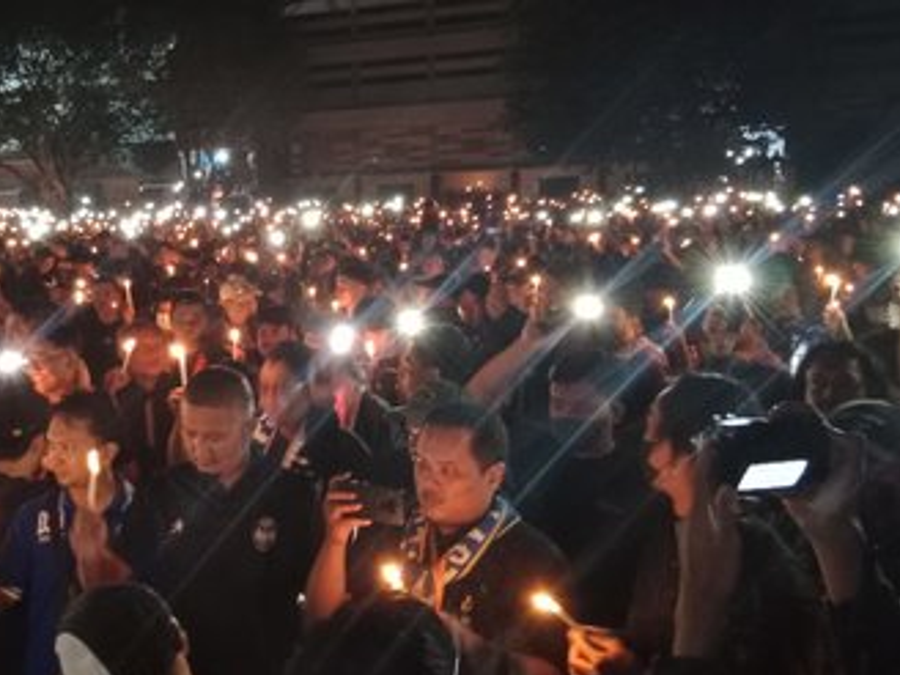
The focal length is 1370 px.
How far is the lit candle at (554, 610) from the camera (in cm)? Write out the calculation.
Edge pixels: (529, 600), (580, 623)
Actual size ≈ 13.6 cm
Size in pixels = √((580 - 529)² + (623 - 600)²) = 56 px
Depth = focal length · actual size / size in pixels = 1370 · 13.6 / 56 = 332.7 cm
